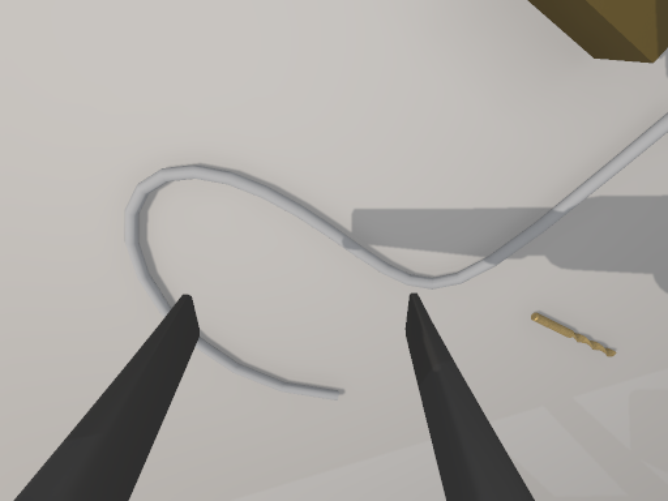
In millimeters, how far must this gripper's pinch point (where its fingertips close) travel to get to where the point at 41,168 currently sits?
140

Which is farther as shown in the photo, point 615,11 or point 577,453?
point 577,453

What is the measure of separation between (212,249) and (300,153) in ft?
0.222

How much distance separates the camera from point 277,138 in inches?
6.30

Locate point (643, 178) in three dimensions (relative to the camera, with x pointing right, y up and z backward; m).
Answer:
(0.144, 0.034, -0.172)

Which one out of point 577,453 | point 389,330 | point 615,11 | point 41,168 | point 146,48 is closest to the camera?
point 615,11

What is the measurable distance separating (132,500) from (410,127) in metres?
0.355

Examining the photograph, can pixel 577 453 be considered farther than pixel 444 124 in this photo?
Yes

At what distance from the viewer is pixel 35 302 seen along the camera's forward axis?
0.660 ft

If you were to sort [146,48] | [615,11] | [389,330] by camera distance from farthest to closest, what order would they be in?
1. [389,330]
2. [146,48]
3. [615,11]

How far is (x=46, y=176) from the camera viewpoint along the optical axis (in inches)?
6.56

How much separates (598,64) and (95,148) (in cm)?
21.1

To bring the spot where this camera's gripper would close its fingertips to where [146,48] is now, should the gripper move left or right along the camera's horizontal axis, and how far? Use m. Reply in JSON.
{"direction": "left", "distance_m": 0.062}

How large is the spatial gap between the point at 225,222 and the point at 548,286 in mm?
175

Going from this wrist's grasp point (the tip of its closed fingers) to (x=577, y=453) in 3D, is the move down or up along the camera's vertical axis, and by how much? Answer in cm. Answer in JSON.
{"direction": "down", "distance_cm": 13.4}

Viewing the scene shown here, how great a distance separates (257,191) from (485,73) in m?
0.106

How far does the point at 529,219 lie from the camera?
0.182 meters

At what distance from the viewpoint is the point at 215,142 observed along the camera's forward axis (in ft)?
0.527

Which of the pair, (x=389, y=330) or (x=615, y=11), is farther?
(x=389, y=330)

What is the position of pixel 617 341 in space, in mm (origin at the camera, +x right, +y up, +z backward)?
(171, -55, -224)

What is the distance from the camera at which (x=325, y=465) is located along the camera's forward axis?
283 mm

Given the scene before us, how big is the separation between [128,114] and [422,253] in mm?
148

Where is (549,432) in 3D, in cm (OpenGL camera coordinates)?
(15.6, -13.2, -26.8)

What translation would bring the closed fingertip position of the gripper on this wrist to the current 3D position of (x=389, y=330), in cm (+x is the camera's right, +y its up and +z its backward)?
(4.3, -2.7, -9.7)

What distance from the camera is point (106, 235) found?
0.182 meters

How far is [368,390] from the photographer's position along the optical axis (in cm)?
24.2

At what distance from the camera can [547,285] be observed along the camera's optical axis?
20.2 centimetres
